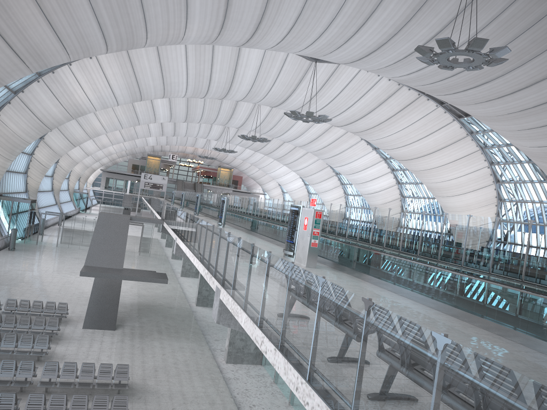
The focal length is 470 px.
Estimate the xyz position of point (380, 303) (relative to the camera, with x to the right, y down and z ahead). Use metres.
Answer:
(2.26, 2.08, 10.00)

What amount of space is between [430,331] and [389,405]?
707mm

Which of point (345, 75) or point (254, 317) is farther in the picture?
point (345, 75)

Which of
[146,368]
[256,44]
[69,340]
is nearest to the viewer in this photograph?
[146,368]

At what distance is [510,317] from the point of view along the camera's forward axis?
27.5 feet

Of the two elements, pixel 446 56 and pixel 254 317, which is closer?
pixel 254 317

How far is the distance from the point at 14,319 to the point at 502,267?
17.9 m

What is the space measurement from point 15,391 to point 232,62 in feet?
101

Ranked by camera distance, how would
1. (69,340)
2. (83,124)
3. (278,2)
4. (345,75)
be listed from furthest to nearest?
1. (83,124)
2. (345,75)
3. (278,2)
4. (69,340)

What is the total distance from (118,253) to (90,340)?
4.38 m

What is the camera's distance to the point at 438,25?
25.7 m

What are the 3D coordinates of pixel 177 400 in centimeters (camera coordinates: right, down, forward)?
(-311, 636, 1539)

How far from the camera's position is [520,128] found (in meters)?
34.1

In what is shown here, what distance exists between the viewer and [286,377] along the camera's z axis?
536 centimetres

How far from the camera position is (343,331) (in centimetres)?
415

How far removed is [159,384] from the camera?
54.0 ft

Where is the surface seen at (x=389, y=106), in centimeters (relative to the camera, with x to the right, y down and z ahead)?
(1086, -922, 4430)

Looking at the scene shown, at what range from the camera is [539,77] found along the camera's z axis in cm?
2841

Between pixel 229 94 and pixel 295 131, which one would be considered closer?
pixel 229 94

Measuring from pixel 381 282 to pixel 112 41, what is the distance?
65.6ft

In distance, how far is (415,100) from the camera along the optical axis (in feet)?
142

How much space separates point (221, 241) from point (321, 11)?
1879cm

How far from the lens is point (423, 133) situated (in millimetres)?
46599
